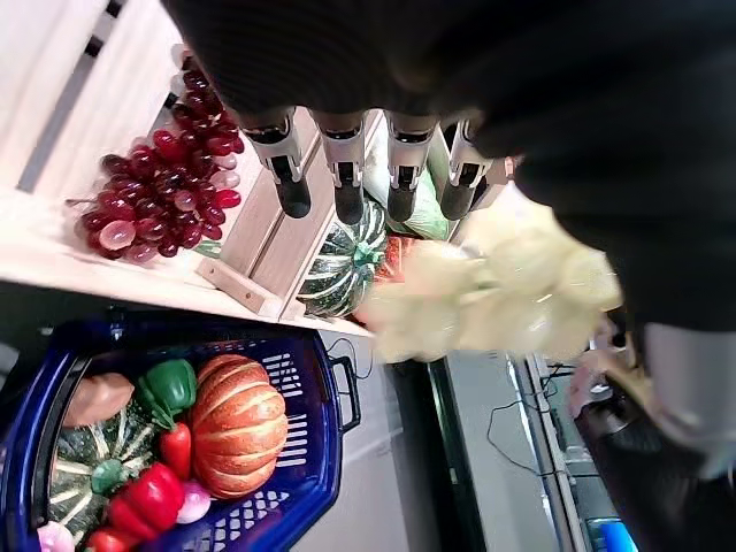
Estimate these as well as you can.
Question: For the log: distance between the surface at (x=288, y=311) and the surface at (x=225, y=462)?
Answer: roughly 28.8 cm

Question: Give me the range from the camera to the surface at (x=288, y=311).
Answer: roughly 42.9 cm

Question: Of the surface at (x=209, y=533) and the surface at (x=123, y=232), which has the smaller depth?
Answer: the surface at (x=123, y=232)

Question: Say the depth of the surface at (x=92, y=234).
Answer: roughly 30.3 cm

